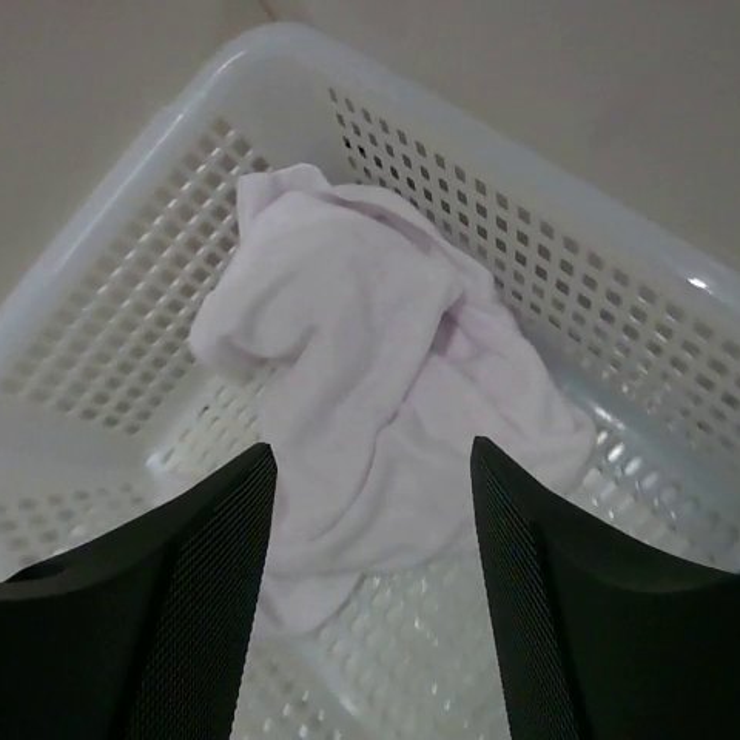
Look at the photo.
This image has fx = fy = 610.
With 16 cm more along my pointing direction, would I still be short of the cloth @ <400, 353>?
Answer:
no
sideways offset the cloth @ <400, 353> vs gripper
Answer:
Roughly 10 mm to the right.
